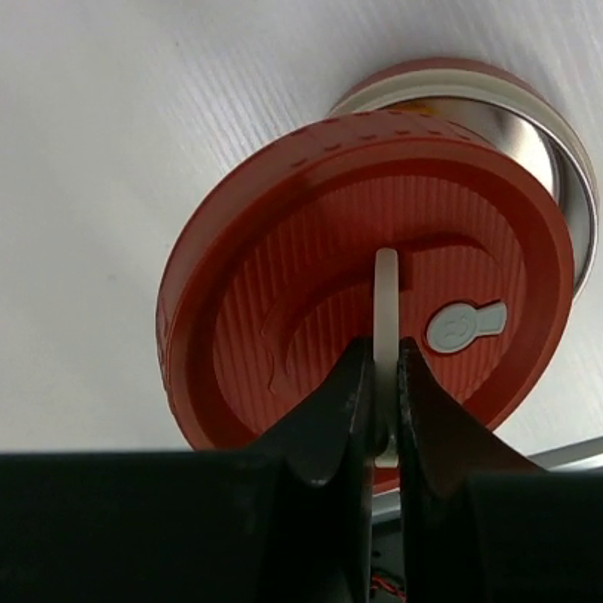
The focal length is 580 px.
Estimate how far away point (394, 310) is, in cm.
12.9
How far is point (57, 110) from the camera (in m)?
0.25
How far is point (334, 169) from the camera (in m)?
0.13
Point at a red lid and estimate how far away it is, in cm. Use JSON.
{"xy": [264, 298], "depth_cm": 13.7}
